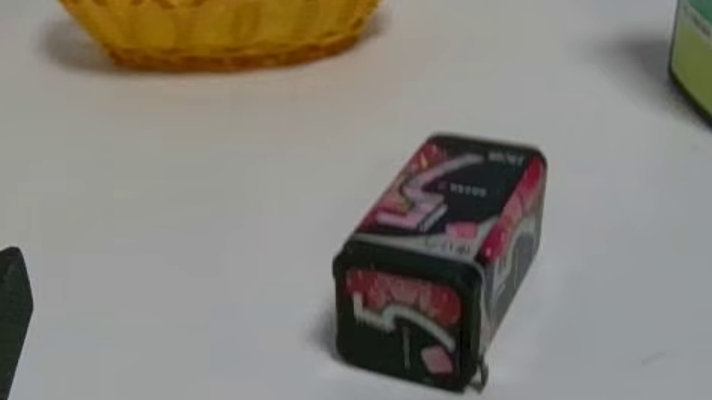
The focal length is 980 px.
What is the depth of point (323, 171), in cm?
39.7
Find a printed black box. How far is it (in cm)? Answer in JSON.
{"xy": [444, 259], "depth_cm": 25.9}
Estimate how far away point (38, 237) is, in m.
0.375
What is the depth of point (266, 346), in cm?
30.9
